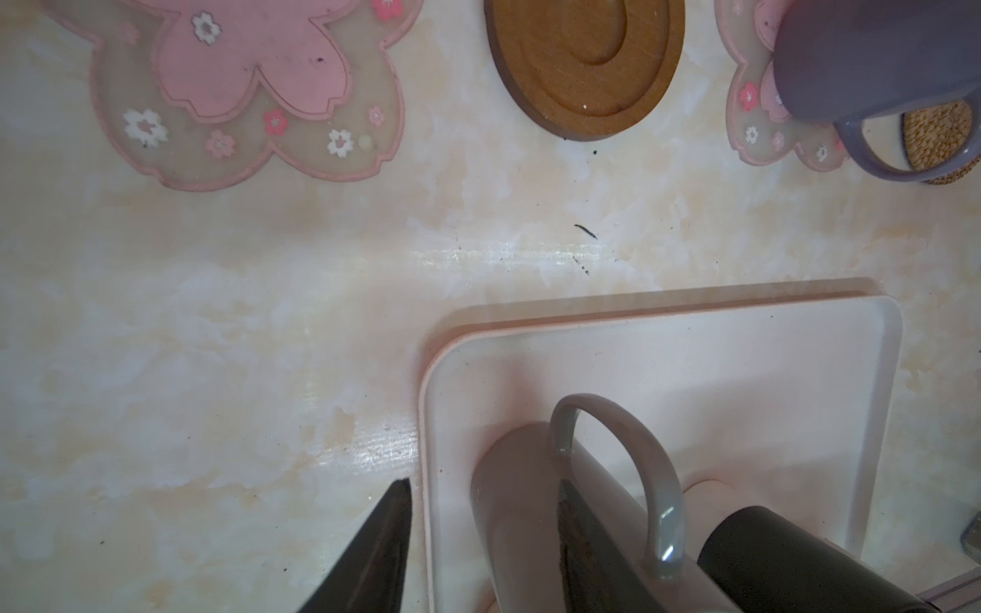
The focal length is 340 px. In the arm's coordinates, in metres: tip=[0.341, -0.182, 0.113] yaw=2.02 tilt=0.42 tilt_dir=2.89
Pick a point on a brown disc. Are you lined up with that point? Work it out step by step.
Brown disc: pixel (584, 56)
Where the gripper would land: (436, 371)
Error right in the image ≈ 0.082 m
Error up in the image ≈ 0.156 m
Image right, in the arm's axes = (cos(yaw), sin(yaw)) = (cos(2.02), sin(2.02)) = (-0.434, 0.901)
Image up, in the arm's axes = (-sin(yaw), cos(yaw)) = (-0.901, -0.434)
Move = error right × image right + error up × image up = 0.082 × (-0.434, 0.901) + 0.156 × (-0.901, -0.434) = (-0.176, 0.006) m
Goal = tip + move = (0.341, -0.182) + (-0.176, 0.006) = (0.165, -0.176) m
Distance to move = √((-0.176)² + 0.006²) = 0.176 m
Lined up (within 0.02 m)? 0.176 ≥ 0.02, so no
